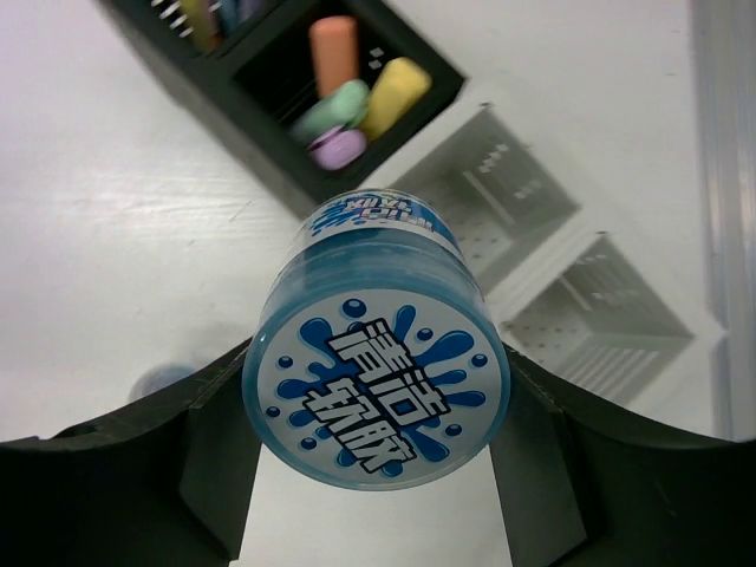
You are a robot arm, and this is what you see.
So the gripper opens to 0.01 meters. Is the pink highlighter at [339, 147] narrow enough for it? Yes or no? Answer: No.
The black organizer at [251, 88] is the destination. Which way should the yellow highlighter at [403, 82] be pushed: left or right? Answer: Left.
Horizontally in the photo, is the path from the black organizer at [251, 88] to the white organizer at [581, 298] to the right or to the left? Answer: Right.
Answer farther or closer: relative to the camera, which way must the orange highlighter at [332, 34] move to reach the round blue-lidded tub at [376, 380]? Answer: Closer.
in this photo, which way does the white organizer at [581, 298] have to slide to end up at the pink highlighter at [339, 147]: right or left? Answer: Left.
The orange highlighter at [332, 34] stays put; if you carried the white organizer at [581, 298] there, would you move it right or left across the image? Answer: Left.
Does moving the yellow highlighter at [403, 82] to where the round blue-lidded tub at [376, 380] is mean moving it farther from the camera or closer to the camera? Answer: Closer.
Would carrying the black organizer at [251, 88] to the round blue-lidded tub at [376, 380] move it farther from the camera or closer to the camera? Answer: Closer.
